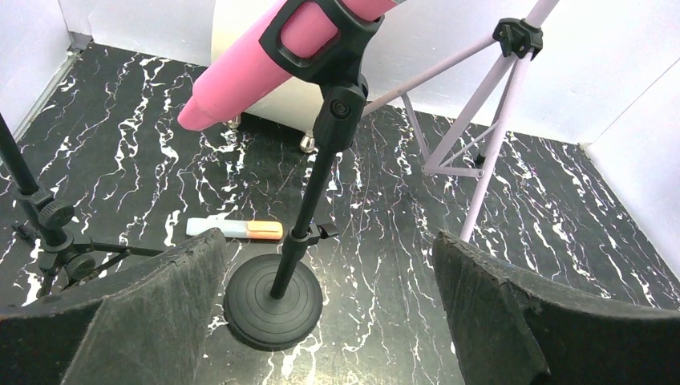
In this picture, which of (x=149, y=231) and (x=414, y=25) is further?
(x=414, y=25)

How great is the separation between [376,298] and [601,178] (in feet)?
2.302

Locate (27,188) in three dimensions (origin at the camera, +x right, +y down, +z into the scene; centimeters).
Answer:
(-21.1, -0.5, 23.5)

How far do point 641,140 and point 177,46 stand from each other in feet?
3.311

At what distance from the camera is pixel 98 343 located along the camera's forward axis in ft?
0.228

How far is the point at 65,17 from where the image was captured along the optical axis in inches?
22.36

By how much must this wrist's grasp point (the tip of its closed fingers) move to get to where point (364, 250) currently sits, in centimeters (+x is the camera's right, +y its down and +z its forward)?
(4.5, 5.9, 33.7)

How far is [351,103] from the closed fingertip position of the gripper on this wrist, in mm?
75

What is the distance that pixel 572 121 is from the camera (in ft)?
2.758

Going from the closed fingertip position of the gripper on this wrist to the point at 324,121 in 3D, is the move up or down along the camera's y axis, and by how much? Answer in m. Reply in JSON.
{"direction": "up", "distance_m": 0.060}

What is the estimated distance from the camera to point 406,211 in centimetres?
55.7

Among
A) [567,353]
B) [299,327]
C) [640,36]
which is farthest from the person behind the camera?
[640,36]

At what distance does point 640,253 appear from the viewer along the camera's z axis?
66.8 centimetres

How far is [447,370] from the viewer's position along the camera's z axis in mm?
412

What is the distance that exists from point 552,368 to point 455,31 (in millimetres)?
708

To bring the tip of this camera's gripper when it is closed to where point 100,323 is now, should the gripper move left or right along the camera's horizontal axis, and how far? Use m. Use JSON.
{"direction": "left", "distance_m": 0.045}

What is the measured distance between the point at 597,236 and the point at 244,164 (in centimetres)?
67.1

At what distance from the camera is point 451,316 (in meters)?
0.127

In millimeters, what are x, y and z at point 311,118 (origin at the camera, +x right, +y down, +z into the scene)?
(-31, -109, 487)

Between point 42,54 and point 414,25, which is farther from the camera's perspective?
point 414,25

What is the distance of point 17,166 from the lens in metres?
0.223

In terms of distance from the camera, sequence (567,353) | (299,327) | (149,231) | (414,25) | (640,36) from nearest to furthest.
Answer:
(567,353)
(299,327)
(149,231)
(414,25)
(640,36)

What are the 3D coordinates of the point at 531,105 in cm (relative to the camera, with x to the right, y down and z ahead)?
(45.8, -21.0, 79.8)

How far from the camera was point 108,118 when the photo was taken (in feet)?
1.643

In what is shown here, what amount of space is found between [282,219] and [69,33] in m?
0.487

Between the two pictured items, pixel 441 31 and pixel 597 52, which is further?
pixel 597 52

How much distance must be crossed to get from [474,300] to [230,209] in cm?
40.3
